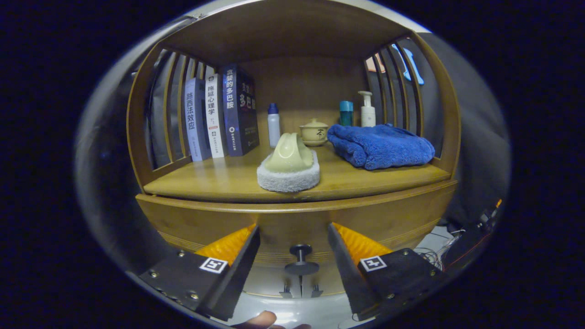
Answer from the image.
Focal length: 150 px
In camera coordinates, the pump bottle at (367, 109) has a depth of 37 cm.
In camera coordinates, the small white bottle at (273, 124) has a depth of 38 cm.
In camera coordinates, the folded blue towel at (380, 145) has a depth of 19 cm.
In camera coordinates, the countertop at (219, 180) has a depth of 19 cm.
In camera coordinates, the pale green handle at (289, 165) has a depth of 16 cm.
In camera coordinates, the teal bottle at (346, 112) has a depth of 37 cm.
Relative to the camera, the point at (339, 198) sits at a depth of 16 cm.
